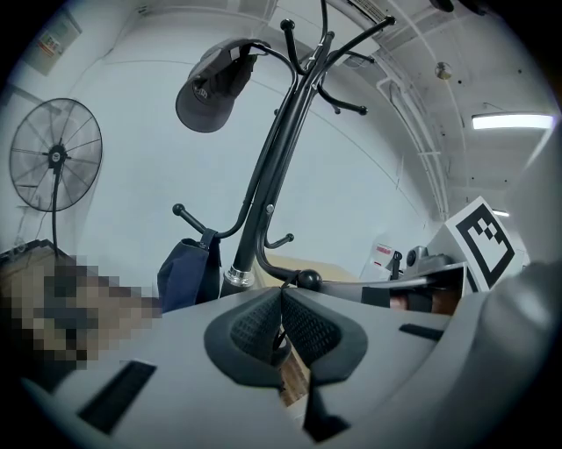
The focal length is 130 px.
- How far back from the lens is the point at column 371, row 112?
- about 139 cm
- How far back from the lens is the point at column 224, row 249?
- about 99 cm
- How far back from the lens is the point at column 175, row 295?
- about 16 cm
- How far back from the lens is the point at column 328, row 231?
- about 141 cm
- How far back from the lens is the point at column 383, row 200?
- about 172 cm
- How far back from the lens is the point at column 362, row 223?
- about 160 cm
